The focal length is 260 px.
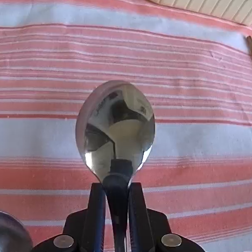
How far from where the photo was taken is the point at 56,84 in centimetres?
16.4

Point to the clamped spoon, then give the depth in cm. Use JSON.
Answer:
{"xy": [115, 129], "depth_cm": 13.3}

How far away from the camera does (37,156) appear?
0.140m

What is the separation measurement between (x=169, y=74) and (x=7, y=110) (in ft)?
0.391

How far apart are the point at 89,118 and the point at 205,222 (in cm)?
9.5

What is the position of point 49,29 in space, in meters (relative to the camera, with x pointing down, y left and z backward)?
(-0.074, 0.059, -0.183)

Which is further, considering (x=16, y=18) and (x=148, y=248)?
(x=16, y=18)

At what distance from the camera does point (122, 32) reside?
199 mm

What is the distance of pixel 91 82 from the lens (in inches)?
6.75

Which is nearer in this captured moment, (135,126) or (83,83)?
(135,126)

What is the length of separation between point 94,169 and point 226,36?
196mm

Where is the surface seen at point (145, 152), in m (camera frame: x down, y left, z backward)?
(0.014, -0.010, -0.134)

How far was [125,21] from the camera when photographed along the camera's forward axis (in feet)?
0.680

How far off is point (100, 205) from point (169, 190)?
69 millimetres

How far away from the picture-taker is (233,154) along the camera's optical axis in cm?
17.6

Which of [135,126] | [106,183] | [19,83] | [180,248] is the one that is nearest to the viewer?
[180,248]

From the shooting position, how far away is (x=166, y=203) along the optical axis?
148mm

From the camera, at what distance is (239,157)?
0.176 metres
